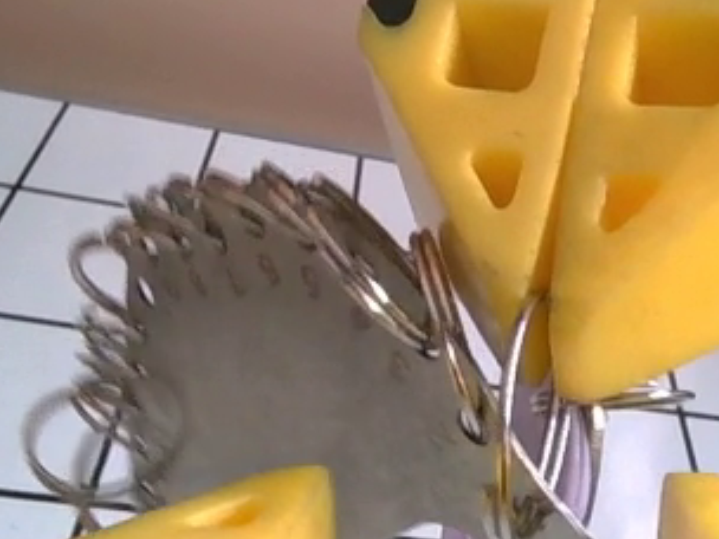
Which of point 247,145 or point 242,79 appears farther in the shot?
point 242,79

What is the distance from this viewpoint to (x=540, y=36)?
0.094 m

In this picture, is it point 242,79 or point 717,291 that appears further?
point 242,79

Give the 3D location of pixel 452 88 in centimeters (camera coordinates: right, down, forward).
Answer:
(0.9, -1.8, 9.3)

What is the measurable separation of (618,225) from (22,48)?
710mm

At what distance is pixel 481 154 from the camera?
0.090 m

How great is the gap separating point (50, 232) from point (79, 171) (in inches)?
2.34

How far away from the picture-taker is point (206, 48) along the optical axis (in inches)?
27.76

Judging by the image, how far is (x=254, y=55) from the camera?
2.316ft

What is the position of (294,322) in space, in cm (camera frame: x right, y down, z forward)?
(-0.7, 0.6, 10.8)

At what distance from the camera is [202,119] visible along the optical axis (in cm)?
66.5

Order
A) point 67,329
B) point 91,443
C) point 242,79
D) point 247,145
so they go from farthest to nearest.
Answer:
point 242,79
point 247,145
point 67,329
point 91,443

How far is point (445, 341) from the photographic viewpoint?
96mm

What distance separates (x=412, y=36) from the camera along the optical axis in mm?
97

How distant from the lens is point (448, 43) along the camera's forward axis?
3.77 inches

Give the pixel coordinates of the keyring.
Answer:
[277, 360]

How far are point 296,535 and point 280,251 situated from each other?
3.4cm
